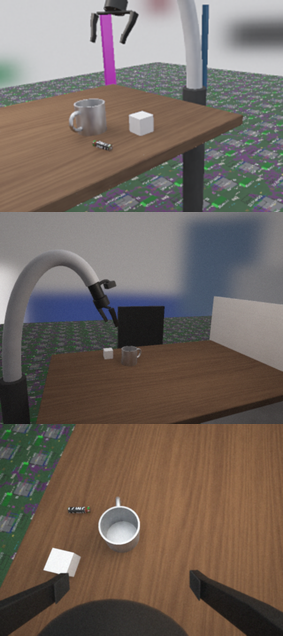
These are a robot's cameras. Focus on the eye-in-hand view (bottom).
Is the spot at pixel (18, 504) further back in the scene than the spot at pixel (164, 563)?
yes

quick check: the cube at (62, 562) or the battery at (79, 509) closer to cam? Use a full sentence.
Between the battery at (79, 509) and the cube at (62, 562), the nearer to the camera turns out to be the cube.

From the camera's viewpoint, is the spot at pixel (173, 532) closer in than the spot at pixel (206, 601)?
no

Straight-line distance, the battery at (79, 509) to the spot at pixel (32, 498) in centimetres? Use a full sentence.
The real-world distance between the battery at (79, 509) and the spot at pixel (32, 498) is approximately 106.1 cm.

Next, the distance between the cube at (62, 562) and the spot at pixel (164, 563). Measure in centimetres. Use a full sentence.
Between the cube at (62, 562) and the spot at pixel (164, 563), the distance is 20.7 cm.

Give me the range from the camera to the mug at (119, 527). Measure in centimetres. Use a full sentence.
The distance from the camera to the mug at (119, 527) is 38.8 cm.

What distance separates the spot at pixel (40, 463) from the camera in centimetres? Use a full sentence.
The spot at pixel (40, 463) is at a depth of 131.7 cm.

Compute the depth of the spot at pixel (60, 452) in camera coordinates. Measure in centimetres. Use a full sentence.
The depth of the spot at pixel (60, 452) is 135.6 cm.

